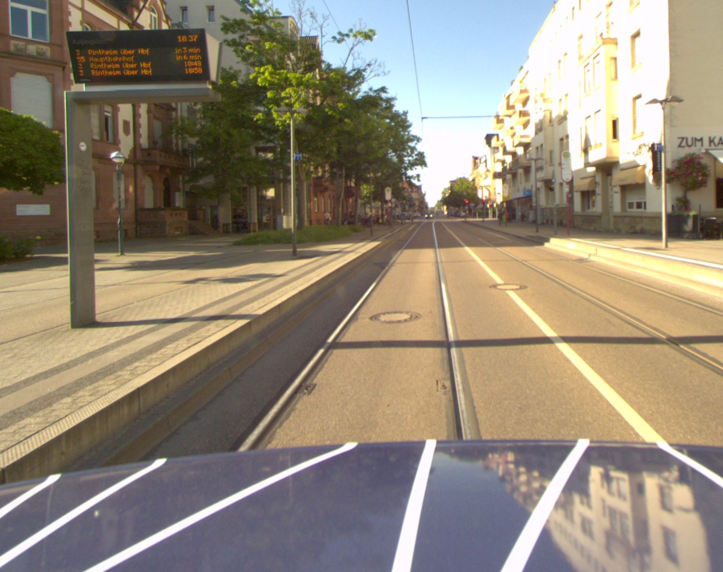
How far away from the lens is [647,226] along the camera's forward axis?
67.0 ft

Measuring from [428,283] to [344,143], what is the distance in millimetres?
20563

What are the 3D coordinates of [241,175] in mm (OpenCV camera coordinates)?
(-7774, -7459, 30805)

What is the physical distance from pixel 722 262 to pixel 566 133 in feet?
87.0

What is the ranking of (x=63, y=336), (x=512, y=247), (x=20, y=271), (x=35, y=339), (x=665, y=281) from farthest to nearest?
1. (x=512, y=247)
2. (x=20, y=271)
3. (x=665, y=281)
4. (x=35, y=339)
5. (x=63, y=336)

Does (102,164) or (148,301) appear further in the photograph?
(102,164)

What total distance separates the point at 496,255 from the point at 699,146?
1132 cm

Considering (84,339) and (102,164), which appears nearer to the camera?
(84,339)

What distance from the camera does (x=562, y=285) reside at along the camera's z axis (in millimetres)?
9367

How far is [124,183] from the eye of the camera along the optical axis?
95.4 ft

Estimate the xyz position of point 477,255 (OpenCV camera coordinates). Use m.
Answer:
(4.30, -1.12, 16.06)

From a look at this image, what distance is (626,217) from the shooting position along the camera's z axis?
22.7 metres

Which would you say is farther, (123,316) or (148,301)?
(148,301)

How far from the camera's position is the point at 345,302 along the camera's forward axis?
8.87m

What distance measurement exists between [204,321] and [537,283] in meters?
6.74

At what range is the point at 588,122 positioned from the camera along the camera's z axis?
25734mm

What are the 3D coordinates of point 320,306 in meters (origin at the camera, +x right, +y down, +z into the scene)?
(-0.63, 0.31, 8.08)

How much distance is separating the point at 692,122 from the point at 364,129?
18526 mm

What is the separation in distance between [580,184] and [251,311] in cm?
2833

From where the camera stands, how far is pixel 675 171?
17120 millimetres

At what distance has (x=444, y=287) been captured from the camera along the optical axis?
974 centimetres

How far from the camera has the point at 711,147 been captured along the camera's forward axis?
56.5 feet

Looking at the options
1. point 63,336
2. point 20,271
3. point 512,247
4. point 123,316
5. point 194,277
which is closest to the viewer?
point 63,336
